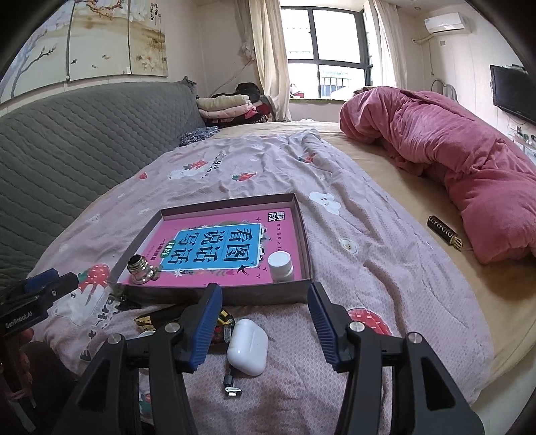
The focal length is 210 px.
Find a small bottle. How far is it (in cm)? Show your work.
Position in the image: (280, 262)
Edge pixels: (277, 251), (284, 281)
Size in pixels = √((284 − 277)² + (281 − 251)²) = 31 px
Real size ≈ 3.5 cm
Depth = focal length × real size / size in pixels = 210 × 3.5 / 31 = 23.7 cm
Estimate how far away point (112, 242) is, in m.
0.378
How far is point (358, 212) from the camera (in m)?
0.369
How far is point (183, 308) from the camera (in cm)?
23.2
